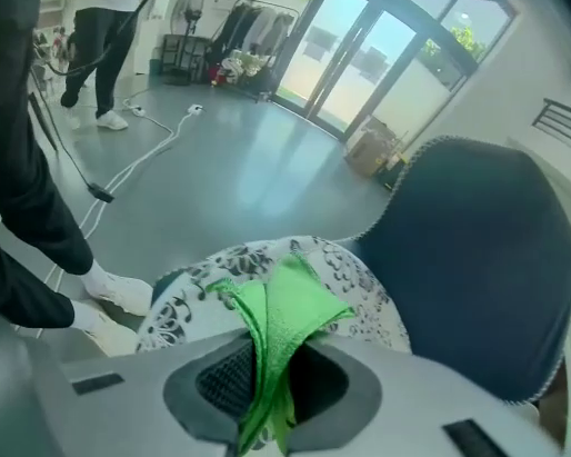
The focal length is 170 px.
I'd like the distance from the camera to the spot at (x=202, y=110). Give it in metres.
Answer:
1.369 metres.
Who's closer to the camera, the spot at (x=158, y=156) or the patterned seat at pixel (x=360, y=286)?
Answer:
The patterned seat at pixel (x=360, y=286).
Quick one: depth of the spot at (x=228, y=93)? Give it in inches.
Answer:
78.0 inches.
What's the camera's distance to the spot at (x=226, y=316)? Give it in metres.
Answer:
0.148 metres.
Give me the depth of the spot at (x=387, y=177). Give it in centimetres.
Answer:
245.4 centimetres.
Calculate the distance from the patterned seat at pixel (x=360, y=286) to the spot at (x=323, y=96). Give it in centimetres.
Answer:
317.5 centimetres.
